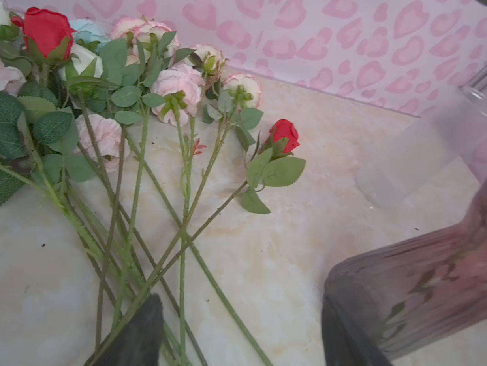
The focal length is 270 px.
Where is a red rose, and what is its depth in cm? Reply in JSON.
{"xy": [45, 25], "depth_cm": 29.3}
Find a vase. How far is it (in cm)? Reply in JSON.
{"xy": [422, 287], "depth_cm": 23.1}
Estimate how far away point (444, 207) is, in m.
0.534
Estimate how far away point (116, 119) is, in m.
0.352
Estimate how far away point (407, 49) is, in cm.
62.1
